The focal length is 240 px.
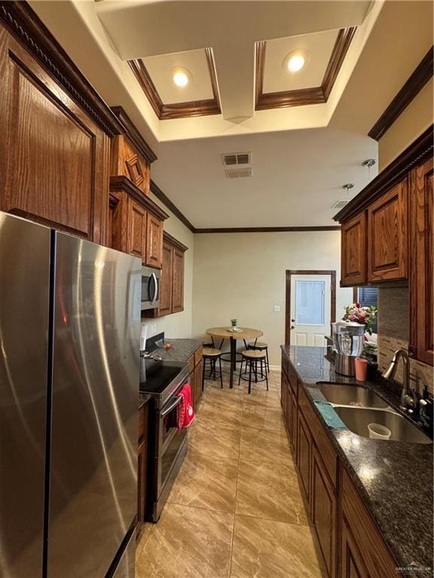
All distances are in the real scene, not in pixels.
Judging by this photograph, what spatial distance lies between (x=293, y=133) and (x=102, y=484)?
263 cm

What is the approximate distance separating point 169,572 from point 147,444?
0.67m

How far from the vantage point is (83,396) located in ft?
2.76

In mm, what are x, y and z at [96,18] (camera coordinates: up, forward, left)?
(1458, 1299, 647)

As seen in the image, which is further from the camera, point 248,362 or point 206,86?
point 248,362

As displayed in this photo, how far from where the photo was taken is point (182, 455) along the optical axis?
2295 millimetres

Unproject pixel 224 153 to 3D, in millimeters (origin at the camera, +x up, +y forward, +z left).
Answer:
(1341, 2379, -78)

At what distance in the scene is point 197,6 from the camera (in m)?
1.19

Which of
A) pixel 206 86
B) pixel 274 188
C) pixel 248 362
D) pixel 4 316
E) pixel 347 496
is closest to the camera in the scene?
pixel 4 316

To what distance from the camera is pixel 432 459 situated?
104 centimetres

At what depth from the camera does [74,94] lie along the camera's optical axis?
1.04m

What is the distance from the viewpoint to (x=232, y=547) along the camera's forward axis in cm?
156

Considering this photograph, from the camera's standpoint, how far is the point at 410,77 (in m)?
1.47

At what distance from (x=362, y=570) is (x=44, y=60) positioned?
2.18 meters

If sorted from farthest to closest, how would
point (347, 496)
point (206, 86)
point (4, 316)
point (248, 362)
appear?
1. point (248, 362)
2. point (206, 86)
3. point (347, 496)
4. point (4, 316)

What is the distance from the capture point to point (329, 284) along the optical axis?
16.6 ft

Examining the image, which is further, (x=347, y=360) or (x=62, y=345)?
(x=347, y=360)

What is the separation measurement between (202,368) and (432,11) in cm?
380

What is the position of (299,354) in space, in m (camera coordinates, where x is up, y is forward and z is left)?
(-0.76, 2.78, -0.95)

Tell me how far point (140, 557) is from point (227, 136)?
122 inches

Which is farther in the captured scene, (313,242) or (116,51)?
(313,242)

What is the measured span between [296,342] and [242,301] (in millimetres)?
1410

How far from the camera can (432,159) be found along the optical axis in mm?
1122
